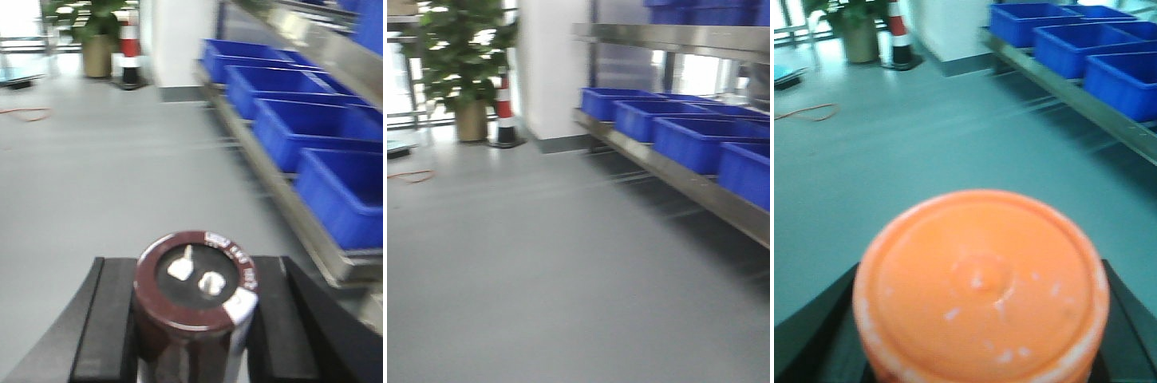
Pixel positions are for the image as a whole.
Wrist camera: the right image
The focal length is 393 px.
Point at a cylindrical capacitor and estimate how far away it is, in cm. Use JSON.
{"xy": [980, 280], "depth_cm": 10.2}
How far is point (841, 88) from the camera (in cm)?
253.7
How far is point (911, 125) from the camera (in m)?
2.186
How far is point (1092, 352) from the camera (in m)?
0.089
